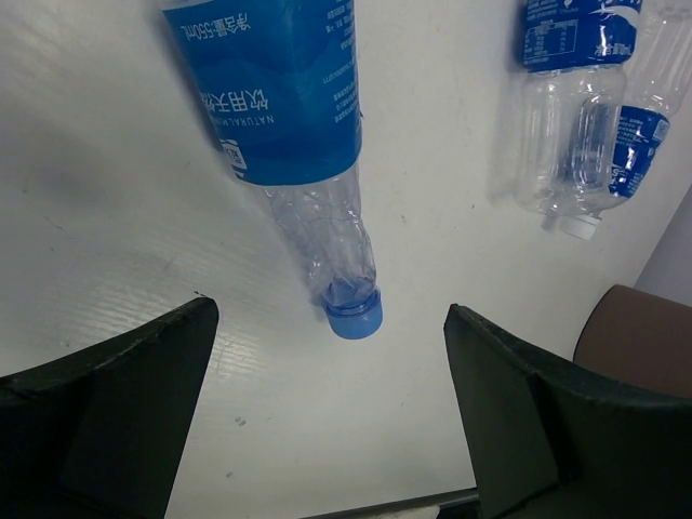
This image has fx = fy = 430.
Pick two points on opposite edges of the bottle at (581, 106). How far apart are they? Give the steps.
Real span ≈ 6.5 cm
Endpoints: (524, 103), (619, 108)
Span in pixels = √((619 − 524)² + (108 − 103)²) = 95 px
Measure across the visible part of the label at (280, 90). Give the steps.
Real span ≈ 5.6 cm
Endpoints: (201, 95), (357, 86)
Span in pixels = √((357 − 201)² + (95 − 86)²) = 156 px
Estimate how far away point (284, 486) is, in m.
0.305
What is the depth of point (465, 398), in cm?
12.3
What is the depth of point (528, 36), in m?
0.269
